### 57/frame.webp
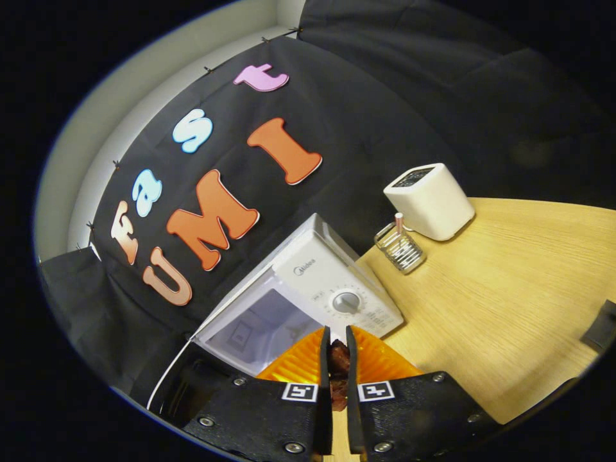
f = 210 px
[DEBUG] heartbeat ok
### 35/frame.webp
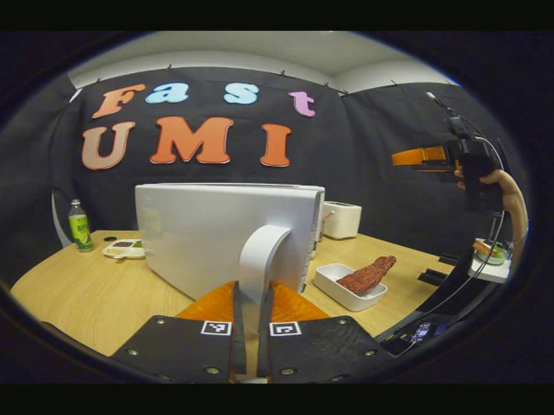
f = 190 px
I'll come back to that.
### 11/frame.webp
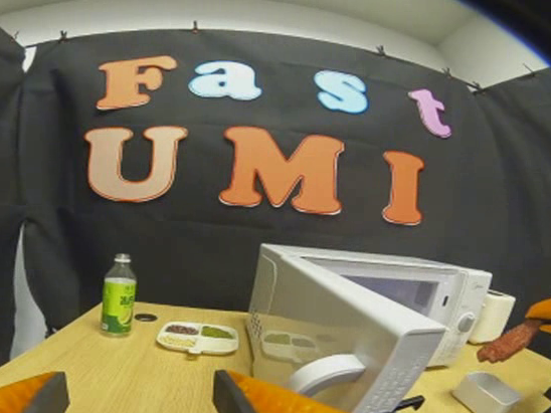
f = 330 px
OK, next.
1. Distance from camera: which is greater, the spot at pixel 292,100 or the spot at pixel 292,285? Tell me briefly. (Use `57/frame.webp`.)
The spot at pixel 292,100 is the more distant one.
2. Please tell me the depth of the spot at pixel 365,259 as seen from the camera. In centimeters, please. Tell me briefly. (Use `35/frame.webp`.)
About 51.2 cm.
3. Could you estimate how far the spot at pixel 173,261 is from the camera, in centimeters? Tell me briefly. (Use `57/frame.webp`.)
Maybe 75.6 cm.
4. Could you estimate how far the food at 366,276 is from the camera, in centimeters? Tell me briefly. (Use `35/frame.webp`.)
Estimated at 31.8 cm.
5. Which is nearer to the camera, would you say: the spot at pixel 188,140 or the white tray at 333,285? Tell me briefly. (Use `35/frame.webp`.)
The white tray at 333,285 is closer to the camera.
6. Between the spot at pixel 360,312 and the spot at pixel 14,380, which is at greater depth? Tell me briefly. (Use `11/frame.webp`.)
The spot at pixel 14,380 is further.
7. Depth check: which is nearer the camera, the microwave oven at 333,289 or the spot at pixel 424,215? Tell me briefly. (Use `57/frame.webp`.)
It's the microwave oven at 333,289.
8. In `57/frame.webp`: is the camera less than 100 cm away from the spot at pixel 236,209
yes
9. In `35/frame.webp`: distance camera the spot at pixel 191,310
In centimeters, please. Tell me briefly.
It's 8.3 cm away.
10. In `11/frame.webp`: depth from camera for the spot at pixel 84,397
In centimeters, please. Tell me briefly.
The spot at pixel 84,397 sits about 28.3 cm away.
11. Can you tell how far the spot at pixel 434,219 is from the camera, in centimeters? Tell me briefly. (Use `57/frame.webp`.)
34.4 cm or so.
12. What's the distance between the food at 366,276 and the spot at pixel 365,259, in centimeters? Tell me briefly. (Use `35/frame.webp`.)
Looks like 21.8 cm.
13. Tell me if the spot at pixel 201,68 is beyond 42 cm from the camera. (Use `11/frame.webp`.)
yes
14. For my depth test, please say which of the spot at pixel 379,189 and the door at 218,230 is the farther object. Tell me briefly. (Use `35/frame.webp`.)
The spot at pixel 379,189, it's more distant.
